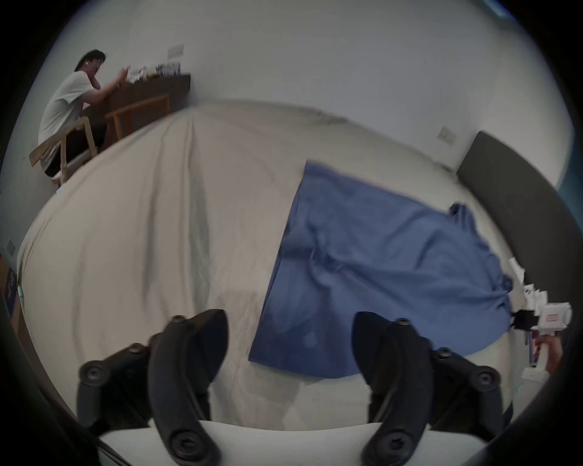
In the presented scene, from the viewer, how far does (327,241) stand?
7.42 inches

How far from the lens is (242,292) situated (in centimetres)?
14.0

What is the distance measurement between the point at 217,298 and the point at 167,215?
4.84 inches

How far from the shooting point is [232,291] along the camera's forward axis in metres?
0.14

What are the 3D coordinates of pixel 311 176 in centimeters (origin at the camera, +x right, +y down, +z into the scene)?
(3.2, -9.4, 27.2)

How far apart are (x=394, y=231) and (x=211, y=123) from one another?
50.4cm

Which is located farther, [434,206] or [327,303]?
[434,206]

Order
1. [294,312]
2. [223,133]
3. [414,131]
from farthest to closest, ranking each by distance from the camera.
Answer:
[414,131] > [223,133] > [294,312]

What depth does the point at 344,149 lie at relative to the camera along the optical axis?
386mm

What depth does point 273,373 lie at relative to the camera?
0.10m

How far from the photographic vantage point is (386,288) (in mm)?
165

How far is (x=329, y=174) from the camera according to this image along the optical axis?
285mm

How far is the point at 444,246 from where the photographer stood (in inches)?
8.75

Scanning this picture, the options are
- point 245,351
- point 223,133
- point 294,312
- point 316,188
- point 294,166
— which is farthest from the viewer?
point 223,133

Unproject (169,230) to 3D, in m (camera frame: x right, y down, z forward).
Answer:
(-0.136, -0.004, 0.162)

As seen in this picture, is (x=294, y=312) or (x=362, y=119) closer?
(x=294, y=312)

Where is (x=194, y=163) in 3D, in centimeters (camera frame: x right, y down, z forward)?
(-16.6, -12.0, 24.9)

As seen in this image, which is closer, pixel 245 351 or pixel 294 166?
pixel 245 351

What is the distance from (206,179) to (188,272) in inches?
5.83

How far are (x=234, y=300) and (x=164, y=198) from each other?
169 mm

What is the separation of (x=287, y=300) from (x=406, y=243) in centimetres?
18.5

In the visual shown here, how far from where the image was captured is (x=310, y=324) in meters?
0.13

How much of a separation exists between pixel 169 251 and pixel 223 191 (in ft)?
0.35
